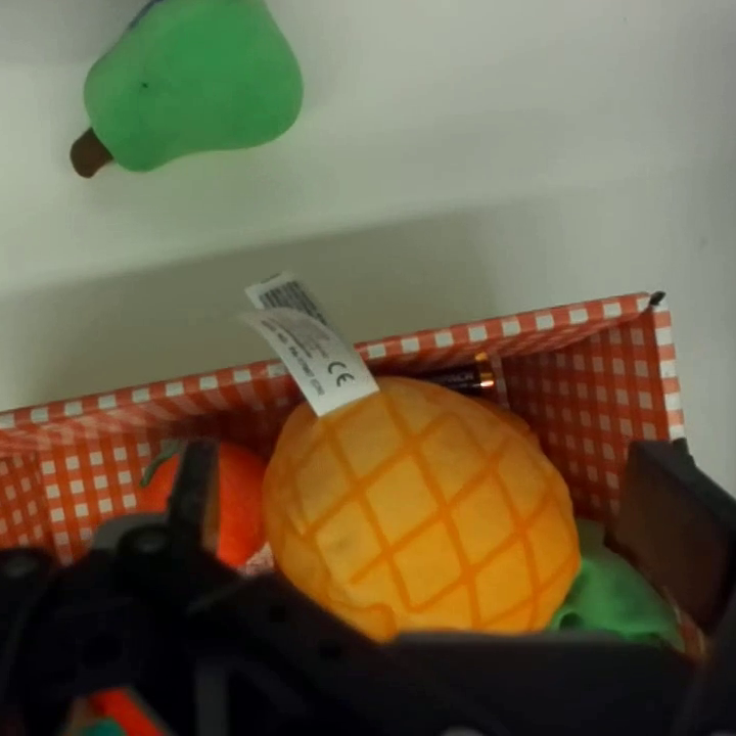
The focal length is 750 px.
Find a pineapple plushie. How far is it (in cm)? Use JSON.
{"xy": [421, 535], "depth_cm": 19.8}
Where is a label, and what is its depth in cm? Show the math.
Location: (322, 361)
Endpoints: (277, 308), (351, 401)
Apparent span = sqrt((351 - 277)^2 + (401 - 308)^2) = 119 px
Physical span ≈ 3.4 cm
Depth = focal length * physical span / apparent span = 750 * 3.4 / 119 = 21.4 cm
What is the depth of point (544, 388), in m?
0.304
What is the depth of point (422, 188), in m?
0.322
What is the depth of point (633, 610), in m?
0.240
